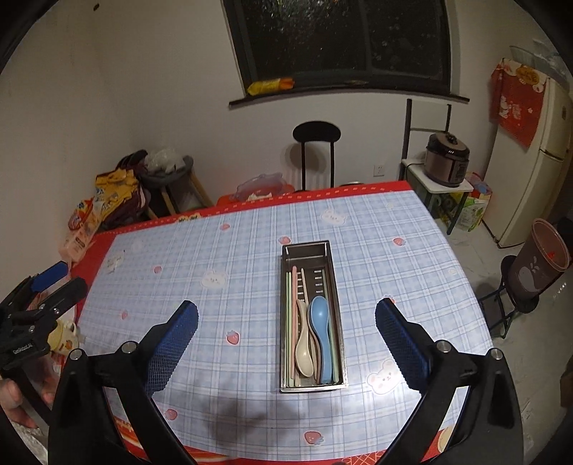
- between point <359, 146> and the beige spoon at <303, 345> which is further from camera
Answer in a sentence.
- That's point <359, 146>.
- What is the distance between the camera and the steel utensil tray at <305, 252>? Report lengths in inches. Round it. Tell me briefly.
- 18 inches from the camera.
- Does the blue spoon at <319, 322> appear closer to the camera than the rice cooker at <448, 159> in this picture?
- yes
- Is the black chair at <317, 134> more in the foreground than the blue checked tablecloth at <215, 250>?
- no
